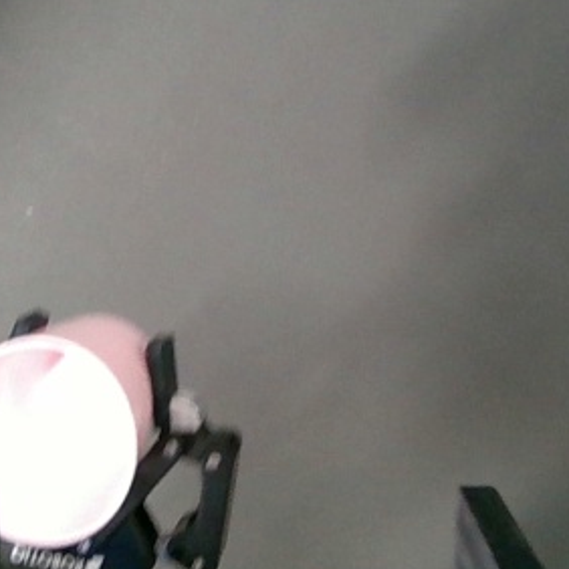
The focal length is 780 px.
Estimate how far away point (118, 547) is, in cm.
36.3
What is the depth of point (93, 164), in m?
0.66
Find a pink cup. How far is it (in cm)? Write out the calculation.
Pixel: (49, 426)
Edge pixels: (39, 334), (58, 545)
Size in pixels = √((58 − 39)² + (545 − 334)²) = 212 px
Actual size ≈ 8.5 cm
Depth = focal length × actual size / size in pixels = 780 × 8.5 / 212 = 31.3 cm
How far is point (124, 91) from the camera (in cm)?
62.7
